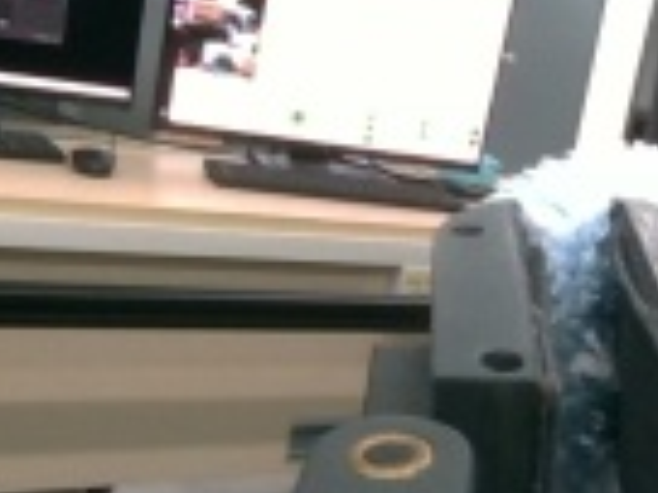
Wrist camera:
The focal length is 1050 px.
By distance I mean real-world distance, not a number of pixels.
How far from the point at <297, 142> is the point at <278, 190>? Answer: 201 millimetres
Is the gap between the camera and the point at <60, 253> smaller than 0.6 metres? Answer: Nope
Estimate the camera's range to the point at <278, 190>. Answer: 1714 millimetres
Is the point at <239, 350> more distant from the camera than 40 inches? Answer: Yep
